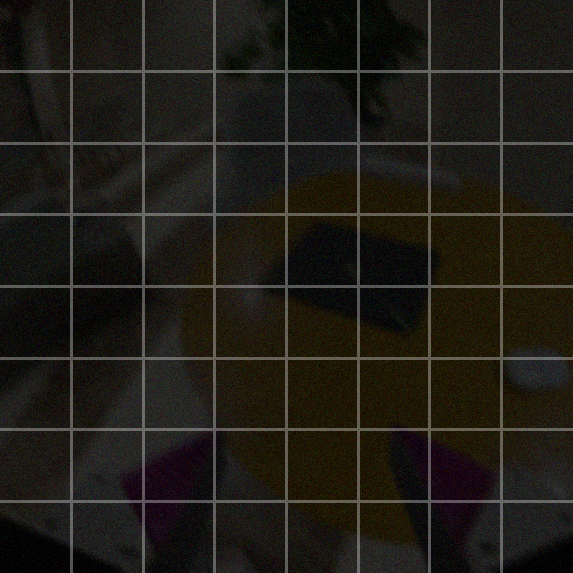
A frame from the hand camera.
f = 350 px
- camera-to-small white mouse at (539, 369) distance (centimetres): 34.2
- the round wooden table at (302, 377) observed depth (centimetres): 41.4
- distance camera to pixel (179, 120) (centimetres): 449.8
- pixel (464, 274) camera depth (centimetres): 51.5
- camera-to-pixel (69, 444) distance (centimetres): 110.2
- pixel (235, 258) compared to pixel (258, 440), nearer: pixel (258, 440)
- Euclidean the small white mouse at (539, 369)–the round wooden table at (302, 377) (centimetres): 30.8
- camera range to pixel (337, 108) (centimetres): 127.4
